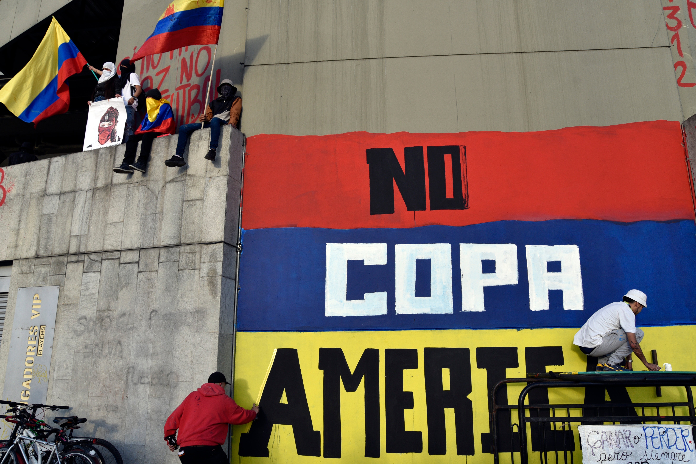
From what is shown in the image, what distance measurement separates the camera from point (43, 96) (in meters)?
8.90

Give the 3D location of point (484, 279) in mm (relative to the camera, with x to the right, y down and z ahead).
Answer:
(1806, 623, 6786)

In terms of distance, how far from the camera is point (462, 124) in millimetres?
7412

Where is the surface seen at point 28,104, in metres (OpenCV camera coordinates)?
(-5.55, -2.22, 8.85)

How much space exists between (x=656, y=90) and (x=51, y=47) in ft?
32.1

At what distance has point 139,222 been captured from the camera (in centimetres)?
744

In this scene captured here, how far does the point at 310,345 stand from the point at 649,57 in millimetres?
6333

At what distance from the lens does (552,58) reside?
7617 millimetres

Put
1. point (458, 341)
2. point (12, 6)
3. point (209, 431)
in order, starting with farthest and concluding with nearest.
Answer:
1. point (12, 6)
2. point (458, 341)
3. point (209, 431)

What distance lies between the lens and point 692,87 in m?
7.33

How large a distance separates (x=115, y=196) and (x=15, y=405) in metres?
3.11

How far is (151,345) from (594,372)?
17.7 ft

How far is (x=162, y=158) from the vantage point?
7561 millimetres

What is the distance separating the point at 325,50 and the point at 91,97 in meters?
5.82

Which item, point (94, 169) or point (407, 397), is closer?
point (407, 397)

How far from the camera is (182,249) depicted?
7.08 metres

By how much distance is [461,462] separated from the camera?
6.20 meters

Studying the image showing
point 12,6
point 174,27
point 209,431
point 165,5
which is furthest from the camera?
point 12,6

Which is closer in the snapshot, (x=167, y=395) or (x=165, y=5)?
(x=167, y=395)

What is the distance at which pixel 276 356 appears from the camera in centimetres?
677

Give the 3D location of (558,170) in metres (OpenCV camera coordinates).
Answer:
(2.89, -0.84, 7.09)

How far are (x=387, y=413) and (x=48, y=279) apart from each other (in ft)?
18.3

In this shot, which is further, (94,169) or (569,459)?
(94,169)
